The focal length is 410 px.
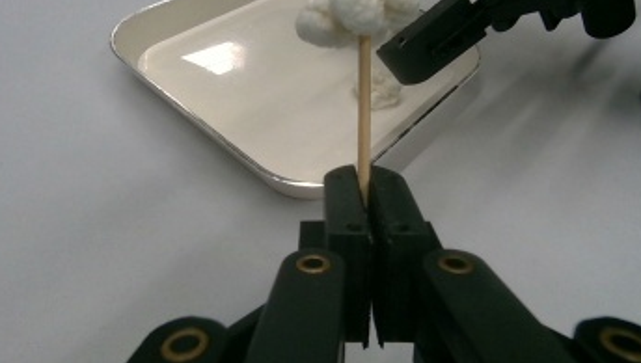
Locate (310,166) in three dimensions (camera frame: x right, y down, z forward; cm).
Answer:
(-0.5, -0.7, 17.7)

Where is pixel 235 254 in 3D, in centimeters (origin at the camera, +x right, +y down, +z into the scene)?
(-3.1, 2.7, 14.9)

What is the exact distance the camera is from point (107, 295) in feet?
0.445

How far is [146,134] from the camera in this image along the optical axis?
0.181 meters

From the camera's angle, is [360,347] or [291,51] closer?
[360,347]

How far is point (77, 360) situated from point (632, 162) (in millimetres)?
250

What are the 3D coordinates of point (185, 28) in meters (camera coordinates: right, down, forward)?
(-0.077, -0.087, 0.229)

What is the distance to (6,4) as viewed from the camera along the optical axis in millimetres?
233

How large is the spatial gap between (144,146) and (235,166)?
0.137ft

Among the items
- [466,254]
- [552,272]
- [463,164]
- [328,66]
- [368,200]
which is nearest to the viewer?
[466,254]

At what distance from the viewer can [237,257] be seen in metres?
0.149

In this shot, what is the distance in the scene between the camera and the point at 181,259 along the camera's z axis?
14.6 centimetres

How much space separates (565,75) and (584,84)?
0.012m

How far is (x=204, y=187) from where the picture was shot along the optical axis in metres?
0.167

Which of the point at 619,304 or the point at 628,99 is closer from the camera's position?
the point at 619,304

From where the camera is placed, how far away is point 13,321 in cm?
12.8

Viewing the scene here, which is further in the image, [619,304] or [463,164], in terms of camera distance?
[463,164]

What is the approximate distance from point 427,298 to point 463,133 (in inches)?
5.94

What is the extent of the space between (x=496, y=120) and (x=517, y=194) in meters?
0.049

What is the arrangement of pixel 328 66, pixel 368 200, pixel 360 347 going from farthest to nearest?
pixel 328 66, pixel 360 347, pixel 368 200

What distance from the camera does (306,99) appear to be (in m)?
0.203

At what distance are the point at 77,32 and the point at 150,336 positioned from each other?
225 millimetres

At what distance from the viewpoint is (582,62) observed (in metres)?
0.253
